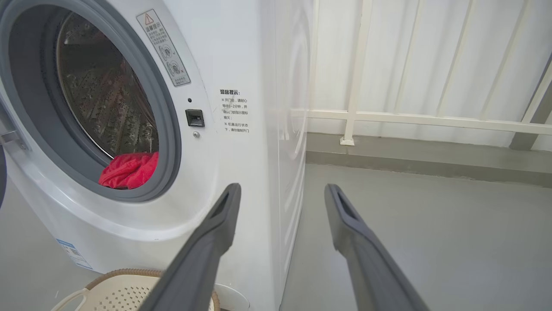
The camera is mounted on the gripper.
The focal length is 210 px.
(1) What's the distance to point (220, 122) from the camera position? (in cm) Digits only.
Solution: 24.4
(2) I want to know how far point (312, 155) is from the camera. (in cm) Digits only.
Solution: 113.3
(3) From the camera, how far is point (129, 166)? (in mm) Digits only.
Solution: 419
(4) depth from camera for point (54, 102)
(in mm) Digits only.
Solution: 399
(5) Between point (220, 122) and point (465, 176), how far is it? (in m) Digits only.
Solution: 1.222
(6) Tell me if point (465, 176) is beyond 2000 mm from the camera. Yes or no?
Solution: No
